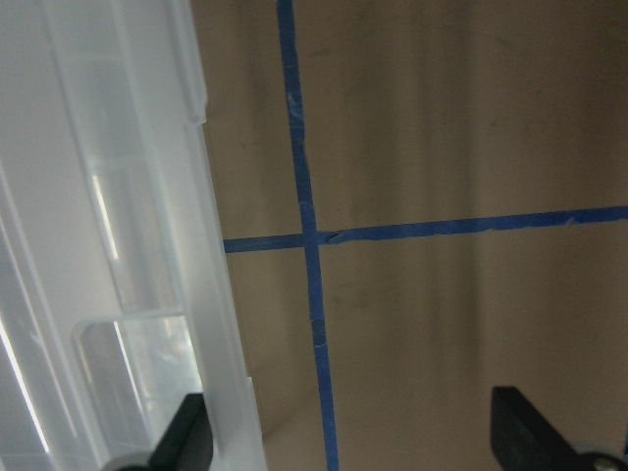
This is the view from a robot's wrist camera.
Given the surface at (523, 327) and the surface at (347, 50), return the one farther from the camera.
surface at (523, 327)

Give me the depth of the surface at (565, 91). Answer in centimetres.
28.2

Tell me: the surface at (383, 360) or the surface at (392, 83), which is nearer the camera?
surface at (392, 83)

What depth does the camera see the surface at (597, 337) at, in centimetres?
33.2

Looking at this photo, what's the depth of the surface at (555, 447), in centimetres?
11.0

